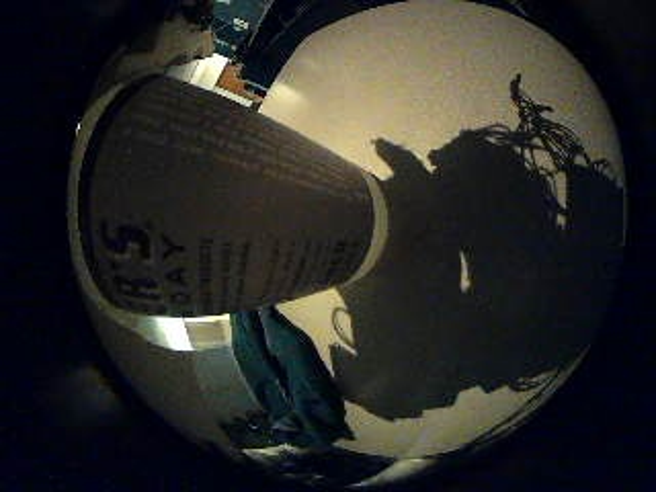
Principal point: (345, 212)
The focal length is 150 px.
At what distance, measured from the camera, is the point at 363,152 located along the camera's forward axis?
0.111 metres

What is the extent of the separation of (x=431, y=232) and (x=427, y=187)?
24mm

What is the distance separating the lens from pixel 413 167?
84 mm

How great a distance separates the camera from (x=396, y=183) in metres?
0.090

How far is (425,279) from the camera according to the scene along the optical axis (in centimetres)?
7.0

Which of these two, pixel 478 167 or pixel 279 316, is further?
pixel 279 316

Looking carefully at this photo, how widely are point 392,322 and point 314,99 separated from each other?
0.247m

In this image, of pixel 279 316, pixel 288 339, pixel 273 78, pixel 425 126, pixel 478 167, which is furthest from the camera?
pixel 273 78

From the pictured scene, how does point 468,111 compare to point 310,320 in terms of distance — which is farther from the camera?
point 310,320

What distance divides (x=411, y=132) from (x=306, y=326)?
18.9 cm

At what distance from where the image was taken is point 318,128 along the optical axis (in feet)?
0.512

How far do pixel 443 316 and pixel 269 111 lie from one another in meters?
0.458

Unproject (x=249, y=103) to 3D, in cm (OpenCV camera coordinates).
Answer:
(-304.4, -319.9, 355.9)

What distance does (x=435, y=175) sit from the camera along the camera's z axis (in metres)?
0.075

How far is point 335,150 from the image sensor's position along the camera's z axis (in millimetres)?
132

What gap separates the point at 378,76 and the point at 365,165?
9.1cm

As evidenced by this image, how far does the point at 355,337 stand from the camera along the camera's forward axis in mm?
89

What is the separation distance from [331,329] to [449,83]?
0.674ft

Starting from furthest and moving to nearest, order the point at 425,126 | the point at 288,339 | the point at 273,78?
the point at 273,78 → the point at 288,339 → the point at 425,126

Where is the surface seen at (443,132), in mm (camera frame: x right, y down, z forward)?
(56, -44, 75)

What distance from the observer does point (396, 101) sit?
97 mm

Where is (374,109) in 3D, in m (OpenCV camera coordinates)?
(0.021, -0.080, 0.110)

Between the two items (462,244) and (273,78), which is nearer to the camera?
(462,244)
